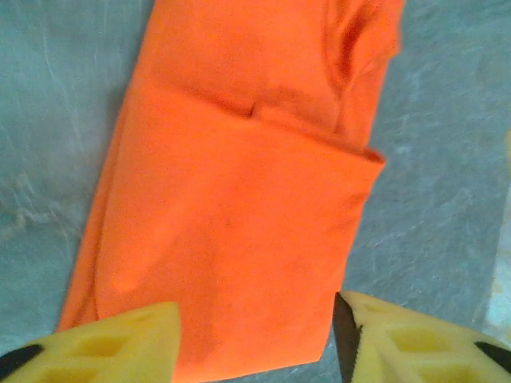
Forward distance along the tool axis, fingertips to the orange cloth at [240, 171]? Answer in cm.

10.7

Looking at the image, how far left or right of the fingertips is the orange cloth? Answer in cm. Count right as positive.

-0.9

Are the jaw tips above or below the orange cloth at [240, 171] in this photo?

below

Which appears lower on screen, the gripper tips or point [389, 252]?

the gripper tips

